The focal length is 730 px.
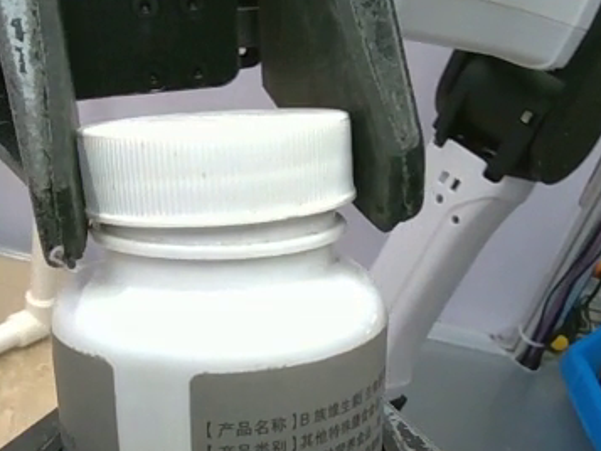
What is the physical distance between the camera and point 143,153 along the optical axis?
89 mm

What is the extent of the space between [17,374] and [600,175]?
0.612 metres

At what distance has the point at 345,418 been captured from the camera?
9.6 centimetres

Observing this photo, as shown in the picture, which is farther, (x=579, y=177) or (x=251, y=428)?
(x=579, y=177)

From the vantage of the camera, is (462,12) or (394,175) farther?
(462,12)

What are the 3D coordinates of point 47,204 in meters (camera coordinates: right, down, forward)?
(-0.031, -0.003, 0.089)

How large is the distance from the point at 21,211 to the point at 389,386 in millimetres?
525

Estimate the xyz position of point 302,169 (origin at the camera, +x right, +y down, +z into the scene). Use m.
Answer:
(0.000, -0.007, 0.092)

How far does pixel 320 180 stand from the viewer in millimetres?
94

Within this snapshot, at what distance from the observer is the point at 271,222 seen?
0.092 metres

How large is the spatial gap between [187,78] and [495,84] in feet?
1.056

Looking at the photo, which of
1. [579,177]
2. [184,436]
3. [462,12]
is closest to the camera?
[184,436]

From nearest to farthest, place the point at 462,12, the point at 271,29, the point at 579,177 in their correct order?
the point at 271,29
the point at 462,12
the point at 579,177

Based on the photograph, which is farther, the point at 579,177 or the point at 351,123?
the point at 579,177

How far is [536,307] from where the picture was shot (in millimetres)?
858

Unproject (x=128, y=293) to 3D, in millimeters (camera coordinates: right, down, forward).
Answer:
(-22, 9, 93)

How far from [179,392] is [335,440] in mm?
22

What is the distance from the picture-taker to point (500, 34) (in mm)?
378

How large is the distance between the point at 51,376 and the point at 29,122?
638 mm

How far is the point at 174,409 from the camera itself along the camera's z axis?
88mm

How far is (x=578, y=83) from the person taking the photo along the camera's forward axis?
430 mm

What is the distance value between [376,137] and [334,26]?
1.8cm

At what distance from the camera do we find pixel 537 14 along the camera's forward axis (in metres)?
0.386
